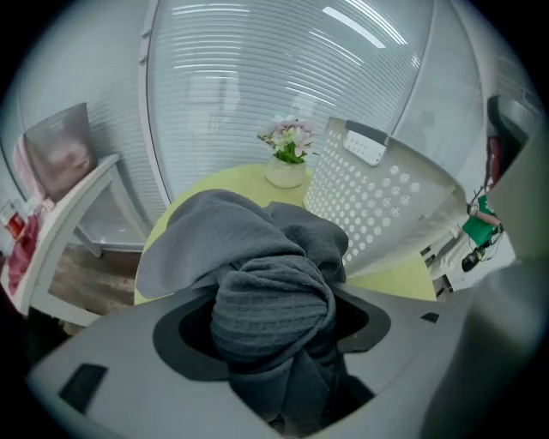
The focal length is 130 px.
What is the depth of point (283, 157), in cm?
32.4
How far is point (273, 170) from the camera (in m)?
0.352
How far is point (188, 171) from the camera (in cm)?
47.5
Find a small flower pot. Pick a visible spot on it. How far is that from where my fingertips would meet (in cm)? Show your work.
Where the fingertips would meet: pixel (283, 280), depth ≈ 11.0 cm
Small flower pot: pixel (283, 174), depth ≈ 34.7 cm
Ahead = object depth - fingertip depth = 34.7 - 11.0 = 23.7 cm
Right of the fingertips ≈ 1.6 cm
Down from the fingertips ≈ -18.3 cm
Total distance = √(ahead² + right² + down²) = √(23.7² + 1.6² + (-18.3)²) = 30.0 cm
